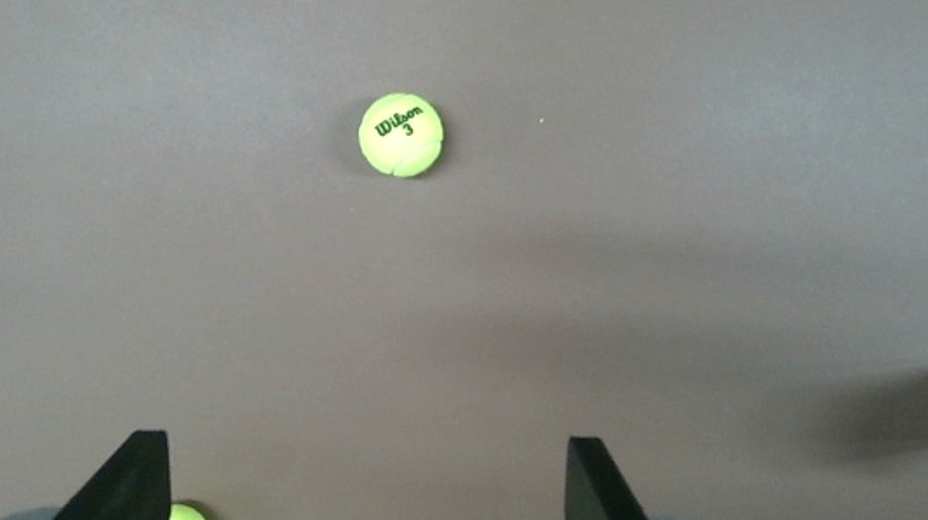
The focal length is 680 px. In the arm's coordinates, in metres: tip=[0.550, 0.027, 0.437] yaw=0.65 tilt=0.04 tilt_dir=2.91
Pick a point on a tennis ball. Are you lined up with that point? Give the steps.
Tennis ball: pixel (399, 129)
Spot straight below the gripper: (412, 260)
Error right in the picture ≈ -0.007 m
Error up in the picture ≈ 0.112 m
Picture right, in the arm's axes = (cos(yaw), sin(yaw)) = (cos(0.65), sin(0.65)) = (0.796, 0.605)
Picture up, in the arm's axes = (-sin(yaw), cos(yaw)) = (-0.605, 0.796)
Move = error right × picture right + error up × picture up = -0.007 × (0.796, 0.605) + 0.112 × (-0.605, 0.796) = (-0.073, 0.085) m
New position = tip + move = (0.550, 0.027) + (-0.073, 0.085) = (0.477, 0.112) m
Distance to move = √((-0.073)² + 0.085²) = 0.112 m
Lined up (within 0.02 m)? 0.112 ≥ 0.02, so no
